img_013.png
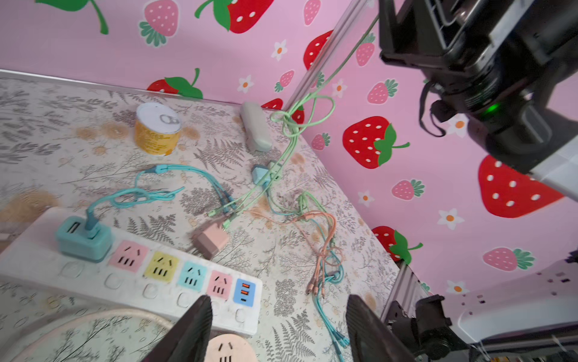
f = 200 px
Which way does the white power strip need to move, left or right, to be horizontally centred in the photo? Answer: right
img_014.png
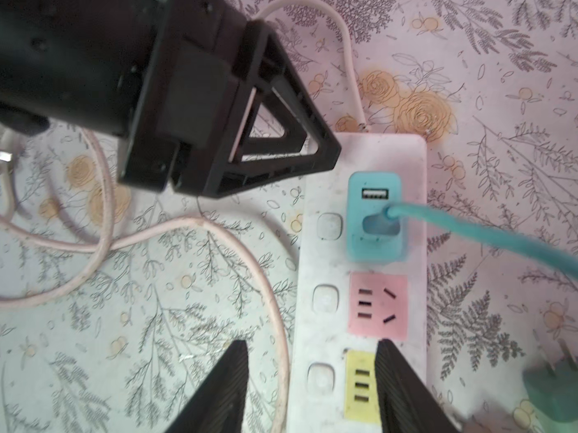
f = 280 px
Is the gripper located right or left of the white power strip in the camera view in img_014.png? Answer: left
